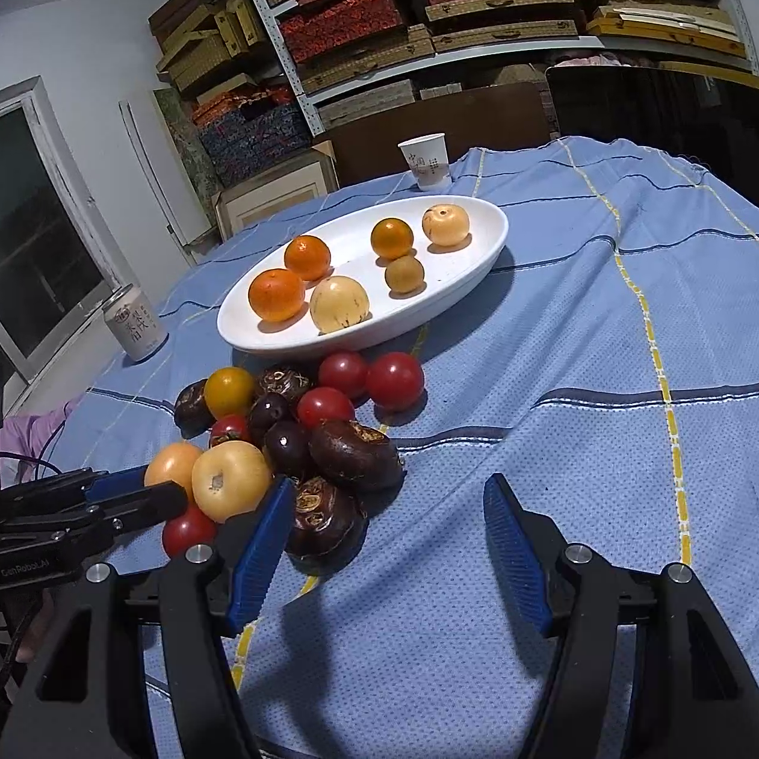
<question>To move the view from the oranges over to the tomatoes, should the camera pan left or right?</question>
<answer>Right</answer>
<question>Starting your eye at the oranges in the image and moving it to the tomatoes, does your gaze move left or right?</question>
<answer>Right</answer>
